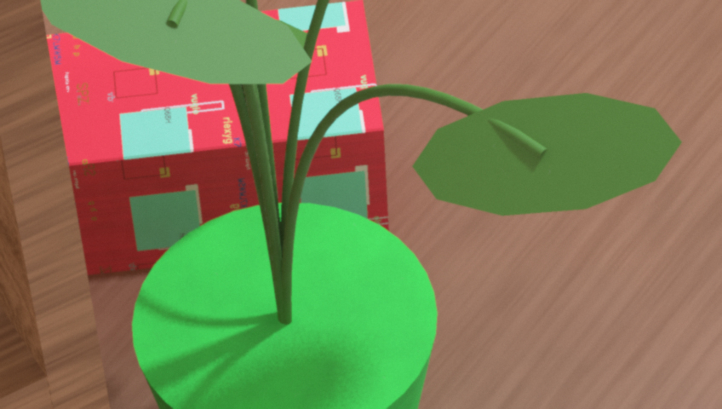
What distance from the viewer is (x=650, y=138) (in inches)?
36.68

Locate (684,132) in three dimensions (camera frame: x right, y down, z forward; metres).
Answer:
(0.144, -0.032, 1.360)

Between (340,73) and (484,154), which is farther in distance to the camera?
(340,73)

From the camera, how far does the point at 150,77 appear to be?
1294 mm

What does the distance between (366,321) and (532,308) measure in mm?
152

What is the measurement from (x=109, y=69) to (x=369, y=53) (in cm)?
11.1

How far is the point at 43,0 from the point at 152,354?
0.862 feet

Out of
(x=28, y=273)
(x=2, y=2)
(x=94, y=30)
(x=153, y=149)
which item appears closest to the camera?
(x=2, y=2)

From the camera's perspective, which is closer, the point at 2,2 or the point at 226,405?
the point at 2,2

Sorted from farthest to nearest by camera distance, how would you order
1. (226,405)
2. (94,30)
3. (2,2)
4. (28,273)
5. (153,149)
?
(153,149)
(226,405)
(94,30)
(28,273)
(2,2)

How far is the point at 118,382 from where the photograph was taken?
4.205 feet

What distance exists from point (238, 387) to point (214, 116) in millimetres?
170

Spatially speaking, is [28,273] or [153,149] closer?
[28,273]

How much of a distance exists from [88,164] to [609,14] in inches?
10.97

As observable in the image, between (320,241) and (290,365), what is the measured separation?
0.06 m

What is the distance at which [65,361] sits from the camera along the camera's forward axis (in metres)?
0.90

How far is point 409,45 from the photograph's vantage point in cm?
140.1

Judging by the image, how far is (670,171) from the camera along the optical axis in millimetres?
1345

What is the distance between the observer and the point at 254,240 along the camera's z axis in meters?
1.19

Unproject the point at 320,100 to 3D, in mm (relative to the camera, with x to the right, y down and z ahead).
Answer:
(-17, -44, 1282)

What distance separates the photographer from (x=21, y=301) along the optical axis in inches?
34.87

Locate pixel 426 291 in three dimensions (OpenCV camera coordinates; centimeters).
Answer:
(2.5, 3.4, 117.2)

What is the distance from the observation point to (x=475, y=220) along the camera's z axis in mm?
1332
